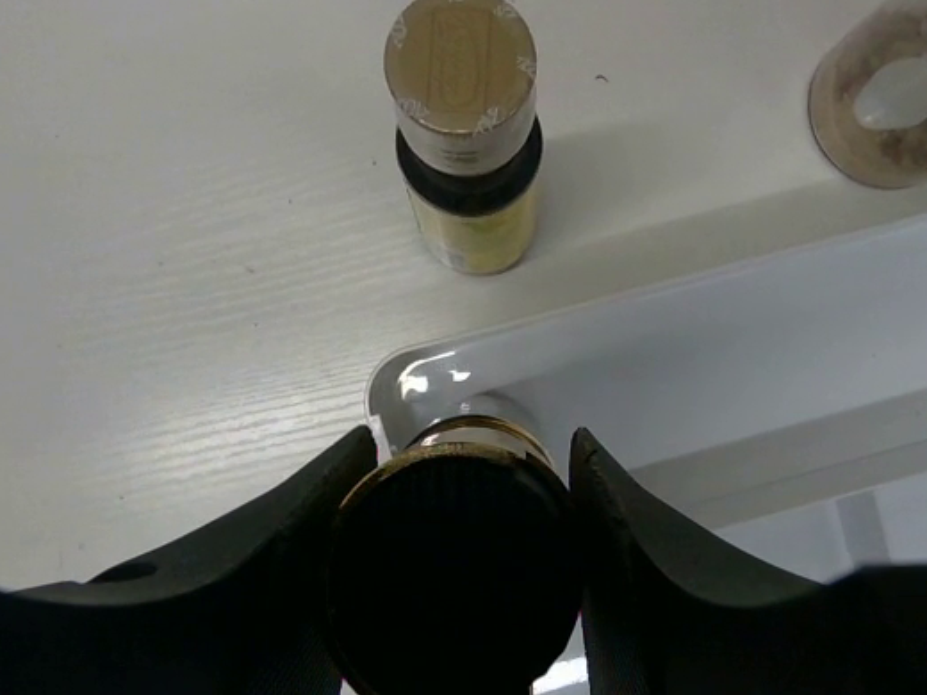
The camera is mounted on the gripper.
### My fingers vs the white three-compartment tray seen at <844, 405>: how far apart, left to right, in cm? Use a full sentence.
The side-to-side move that centers the gripper on the white three-compartment tray seen at <844, 405> is 14.2 cm right.

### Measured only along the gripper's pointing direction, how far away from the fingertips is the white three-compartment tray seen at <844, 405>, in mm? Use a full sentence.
To be level with the white three-compartment tray seen at <844, 405>, the gripper must still advance 80 mm.

